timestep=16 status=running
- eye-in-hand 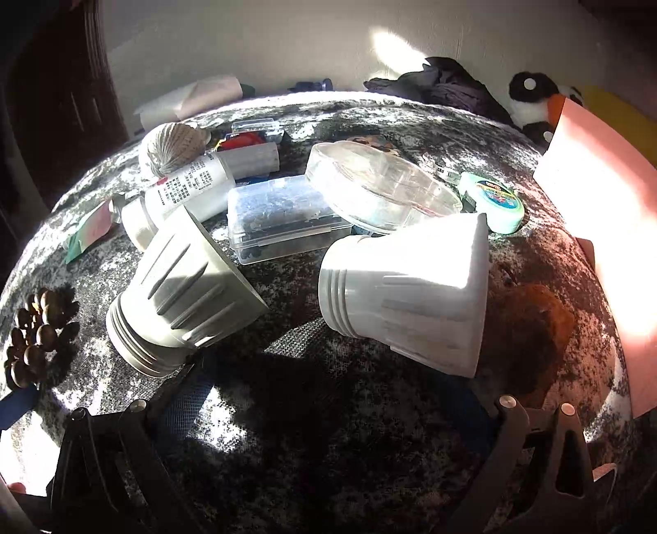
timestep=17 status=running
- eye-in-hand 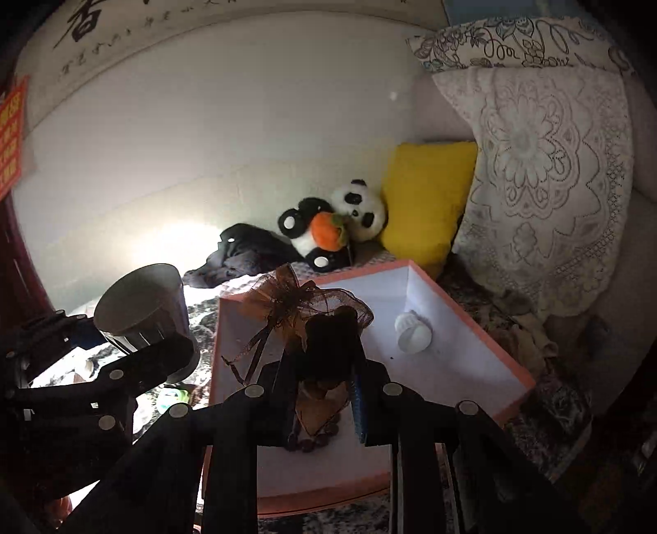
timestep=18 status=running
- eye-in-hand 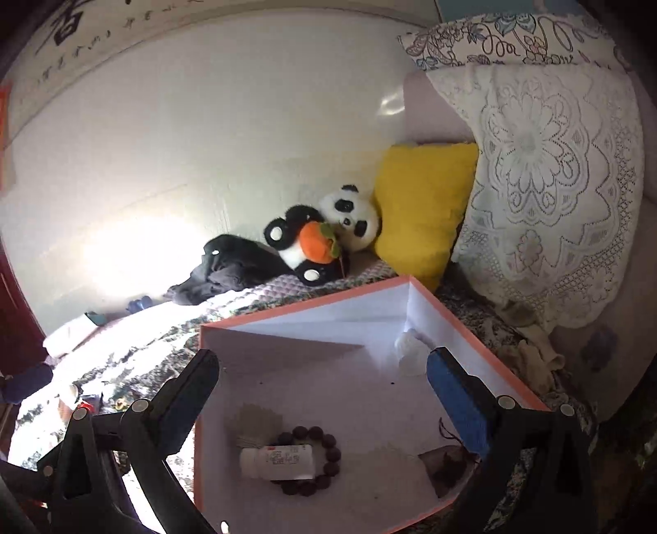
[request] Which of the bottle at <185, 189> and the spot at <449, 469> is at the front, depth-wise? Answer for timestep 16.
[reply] the spot at <449, 469>
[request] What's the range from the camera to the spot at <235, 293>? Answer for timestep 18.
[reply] ~64.5 cm
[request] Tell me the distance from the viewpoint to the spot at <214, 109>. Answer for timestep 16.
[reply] ~38.6 cm
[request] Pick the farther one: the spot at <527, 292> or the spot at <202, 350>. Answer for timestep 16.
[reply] the spot at <527, 292>
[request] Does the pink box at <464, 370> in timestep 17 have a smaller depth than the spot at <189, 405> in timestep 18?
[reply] no
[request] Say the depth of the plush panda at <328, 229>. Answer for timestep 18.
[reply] ~57.5 cm
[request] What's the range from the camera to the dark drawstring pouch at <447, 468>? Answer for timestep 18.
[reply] ~21.4 cm
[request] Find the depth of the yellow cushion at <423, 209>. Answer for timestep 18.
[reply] ~52.6 cm
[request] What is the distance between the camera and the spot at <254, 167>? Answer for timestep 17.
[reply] ~68.8 cm
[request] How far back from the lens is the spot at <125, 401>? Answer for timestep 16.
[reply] ~8.6 cm
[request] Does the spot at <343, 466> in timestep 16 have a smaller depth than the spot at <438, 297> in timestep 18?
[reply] yes
